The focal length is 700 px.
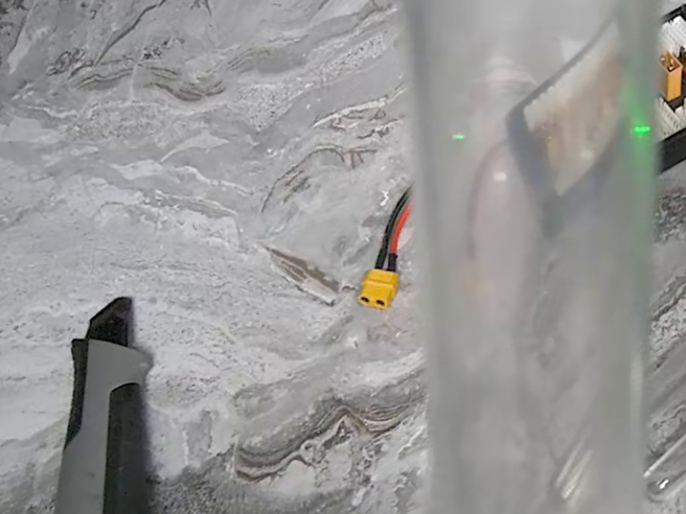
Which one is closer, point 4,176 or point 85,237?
point 85,237

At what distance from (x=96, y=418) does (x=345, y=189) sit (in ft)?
0.49

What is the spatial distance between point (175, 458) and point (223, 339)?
55 millimetres

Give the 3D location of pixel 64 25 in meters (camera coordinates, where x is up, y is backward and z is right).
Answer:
(0.132, -0.536, -0.162)

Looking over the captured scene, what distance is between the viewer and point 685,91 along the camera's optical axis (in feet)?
1.05

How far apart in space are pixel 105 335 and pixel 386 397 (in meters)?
0.14

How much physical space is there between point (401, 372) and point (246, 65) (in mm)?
222

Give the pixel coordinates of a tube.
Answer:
(529, 281)

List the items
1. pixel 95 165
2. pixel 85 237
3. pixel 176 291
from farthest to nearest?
1. pixel 95 165
2. pixel 85 237
3. pixel 176 291

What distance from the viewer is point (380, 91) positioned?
413mm

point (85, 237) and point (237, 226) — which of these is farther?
point (85, 237)

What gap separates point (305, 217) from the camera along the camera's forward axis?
38.1 cm

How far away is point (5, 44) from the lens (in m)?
0.54

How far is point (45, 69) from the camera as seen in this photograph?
51.6 cm

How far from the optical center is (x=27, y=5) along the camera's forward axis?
0.56 metres

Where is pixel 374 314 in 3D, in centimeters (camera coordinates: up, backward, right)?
(-2.5, -33.5, 1.7)

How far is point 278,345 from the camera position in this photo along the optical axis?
1.133 ft

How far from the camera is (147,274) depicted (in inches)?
15.60
